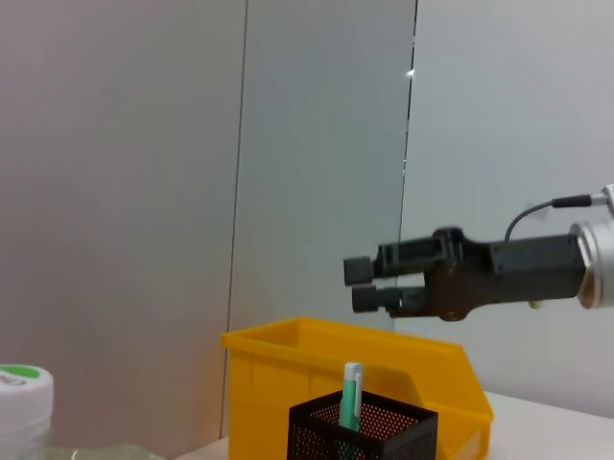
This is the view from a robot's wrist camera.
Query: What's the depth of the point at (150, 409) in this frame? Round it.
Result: 52 centimeters.
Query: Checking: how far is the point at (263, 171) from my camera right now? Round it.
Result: 63 centimeters.
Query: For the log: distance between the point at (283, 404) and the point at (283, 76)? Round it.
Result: 35 centimeters.
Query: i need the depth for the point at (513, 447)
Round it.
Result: 64 centimeters.
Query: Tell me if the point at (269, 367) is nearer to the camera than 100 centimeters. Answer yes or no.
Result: Yes.
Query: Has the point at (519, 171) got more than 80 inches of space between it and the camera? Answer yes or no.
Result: No.
